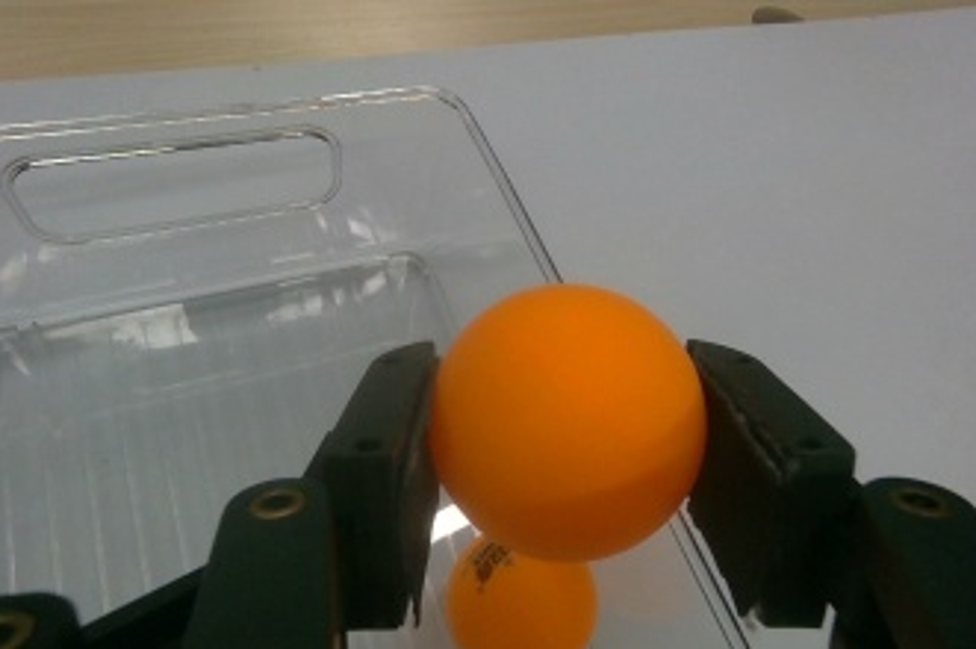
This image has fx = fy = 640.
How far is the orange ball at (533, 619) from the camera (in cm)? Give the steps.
Real size ≈ 3.7 cm
Edge pixels: (448, 597), (590, 635)
Size in pixels = √((590 - 448)² + (635 - 597)²) = 147 px
Distance from the camera = focal length · real size / size in pixels = 640 · 3.7 / 147 = 16.1 cm
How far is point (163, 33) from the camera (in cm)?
31.0
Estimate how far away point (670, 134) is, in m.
0.32
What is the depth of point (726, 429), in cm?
7.4
